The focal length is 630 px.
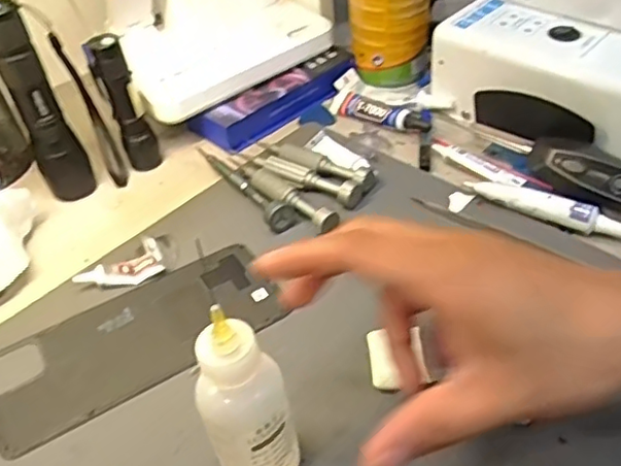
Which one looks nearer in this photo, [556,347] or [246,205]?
[556,347]

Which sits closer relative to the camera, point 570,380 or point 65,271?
point 570,380

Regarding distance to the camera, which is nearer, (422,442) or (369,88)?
(422,442)

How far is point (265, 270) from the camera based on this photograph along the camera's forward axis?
0.255 metres

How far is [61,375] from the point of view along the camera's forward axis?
341 millimetres

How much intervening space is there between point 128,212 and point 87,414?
15.8 cm

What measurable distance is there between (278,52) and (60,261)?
229mm

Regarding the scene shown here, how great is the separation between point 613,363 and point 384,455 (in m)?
0.085

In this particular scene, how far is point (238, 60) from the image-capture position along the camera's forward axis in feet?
1.655

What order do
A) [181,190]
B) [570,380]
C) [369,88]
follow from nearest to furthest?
[570,380]
[181,190]
[369,88]

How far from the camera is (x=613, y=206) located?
38.0 cm

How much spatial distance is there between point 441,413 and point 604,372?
0.058m

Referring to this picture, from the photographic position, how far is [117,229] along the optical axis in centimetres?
42.7

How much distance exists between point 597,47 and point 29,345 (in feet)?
1.347

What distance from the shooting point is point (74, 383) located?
336 mm

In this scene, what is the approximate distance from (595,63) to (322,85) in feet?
0.703

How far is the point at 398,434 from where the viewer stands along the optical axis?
0.215 m

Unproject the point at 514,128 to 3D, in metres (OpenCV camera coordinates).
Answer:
(0.146, -0.075, 0.438)

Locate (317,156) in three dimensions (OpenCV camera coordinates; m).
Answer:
(0.005, -0.054, 0.445)

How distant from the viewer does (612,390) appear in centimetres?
20.9

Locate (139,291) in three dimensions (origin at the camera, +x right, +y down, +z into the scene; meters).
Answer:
(-0.101, 0.034, 0.381)

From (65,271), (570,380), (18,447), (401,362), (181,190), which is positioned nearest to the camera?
(570,380)

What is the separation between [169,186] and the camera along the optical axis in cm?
45.6
